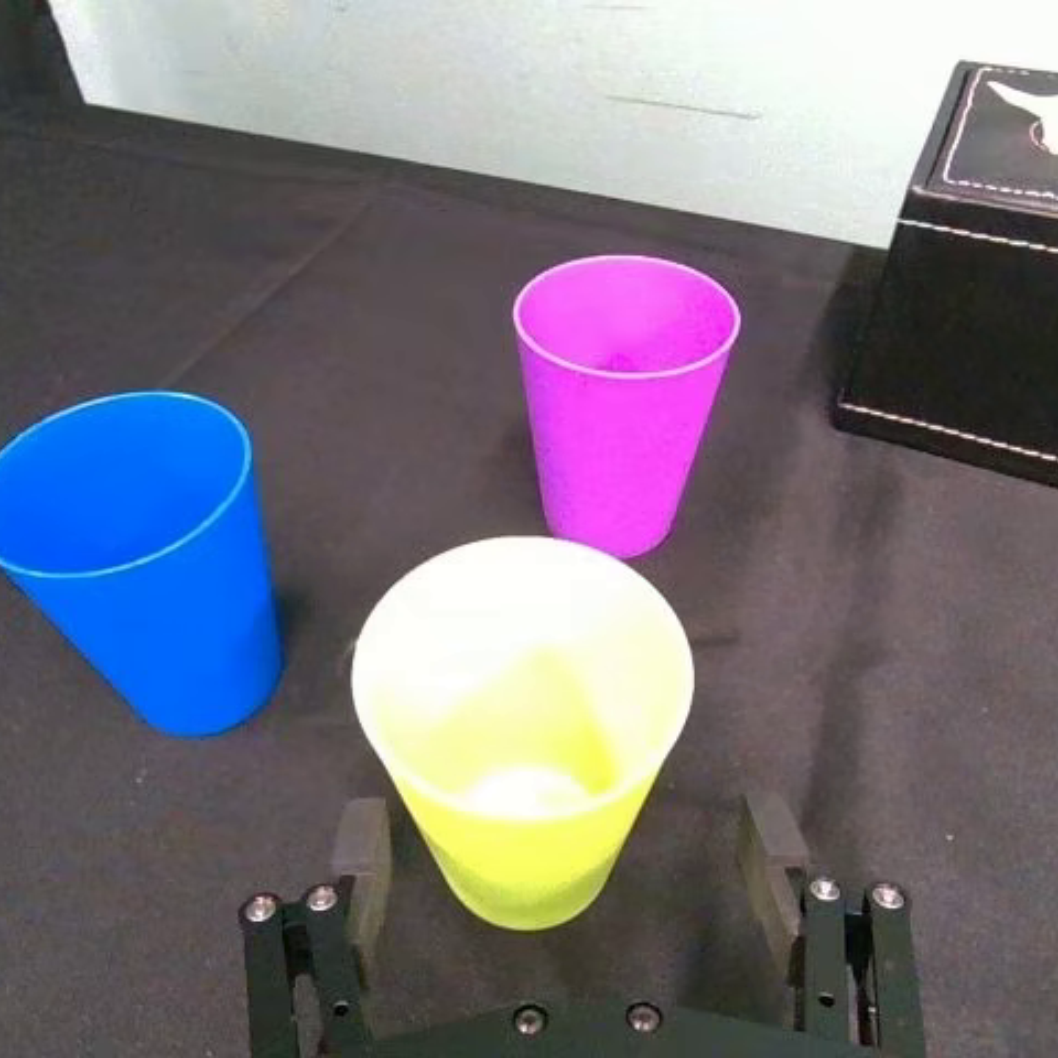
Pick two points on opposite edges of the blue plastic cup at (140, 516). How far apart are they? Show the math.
Real span ~ 8.8 cm
Endpoints: (45, 419), (279, 659)
Span in the image = sqrt((279 - 45)**2 + (659 - 419)**2) = 335 px
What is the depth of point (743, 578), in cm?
28.4
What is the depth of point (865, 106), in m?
0.611
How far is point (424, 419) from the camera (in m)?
0.342
